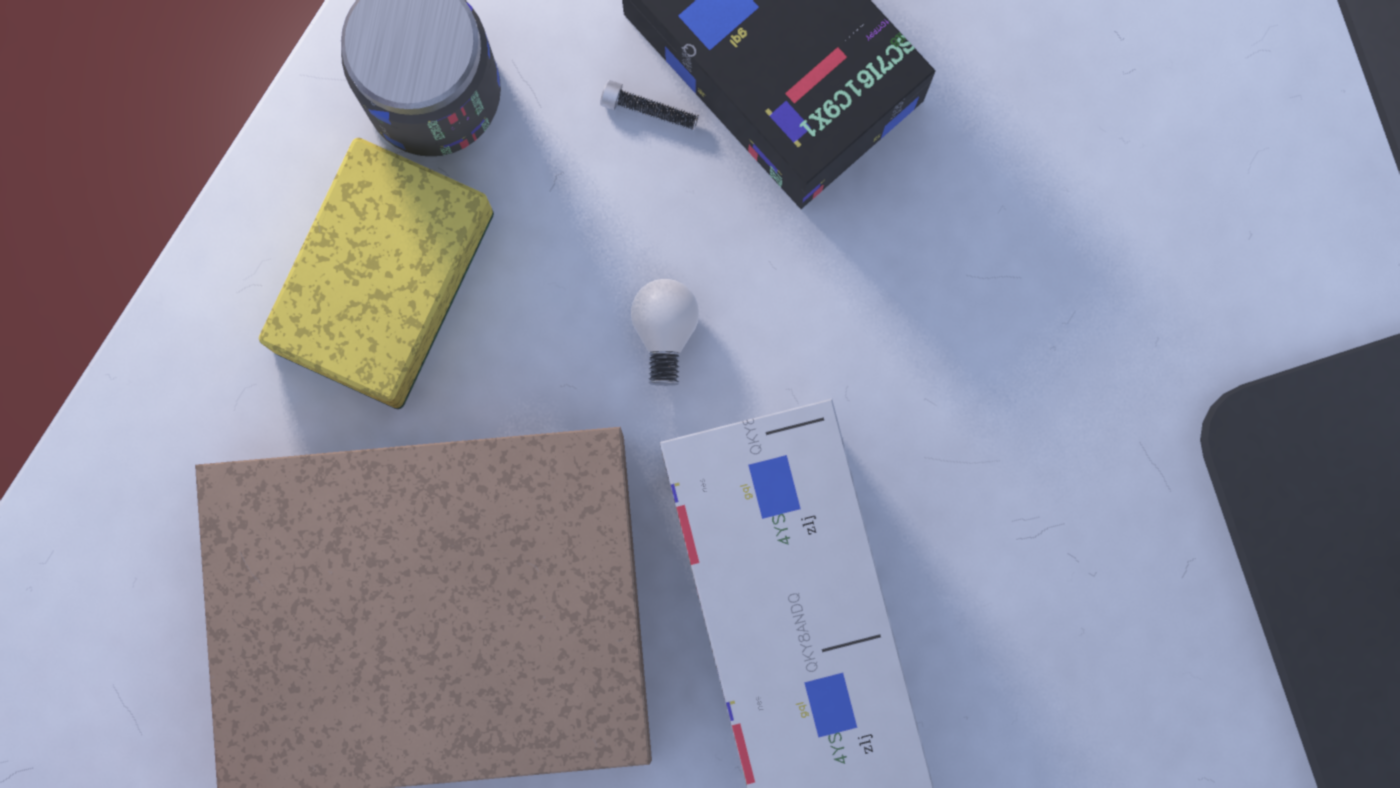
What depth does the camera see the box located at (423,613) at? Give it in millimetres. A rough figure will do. 1065
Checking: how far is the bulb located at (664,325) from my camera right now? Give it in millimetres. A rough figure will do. 1101
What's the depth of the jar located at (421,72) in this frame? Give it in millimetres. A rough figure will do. 1046
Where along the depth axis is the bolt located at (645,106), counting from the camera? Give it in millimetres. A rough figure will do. 1131
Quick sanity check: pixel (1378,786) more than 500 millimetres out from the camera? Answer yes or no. yes
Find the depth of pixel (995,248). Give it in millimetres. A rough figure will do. 1133
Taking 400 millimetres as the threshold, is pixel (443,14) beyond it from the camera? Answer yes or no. yes
